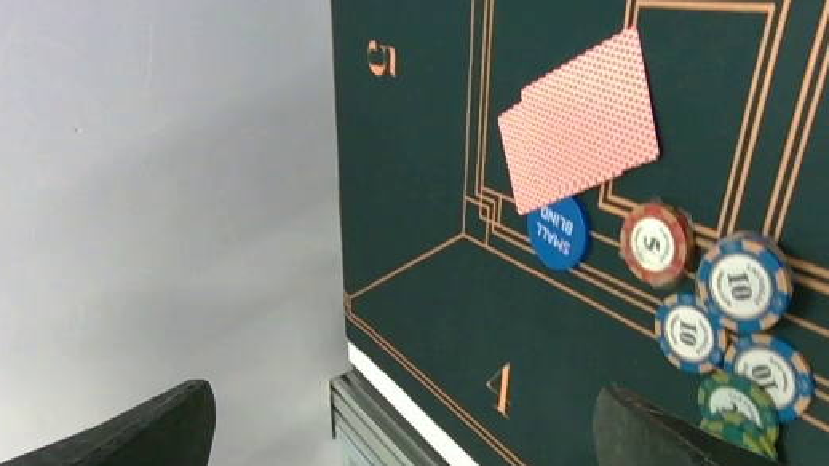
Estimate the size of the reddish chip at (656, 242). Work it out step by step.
Real span ≈ 4.0 cm
Edge pixels: (644, 281), (669, 206)
Span in the image = √((669 - 644)² + (281 - 206)²) = 79 px
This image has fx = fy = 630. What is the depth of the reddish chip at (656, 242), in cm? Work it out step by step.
Depth = focal length × real span / span in the image = 630 × 4.0 / 79 = 31.9 cm
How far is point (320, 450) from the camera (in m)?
0.814
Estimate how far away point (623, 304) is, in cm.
34.1
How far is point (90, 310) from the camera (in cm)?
59.1
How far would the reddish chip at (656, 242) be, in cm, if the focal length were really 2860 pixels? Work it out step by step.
Depth = focal length × real span / span in the image = 2860 × 4.0 / 79 = 144.8 cm
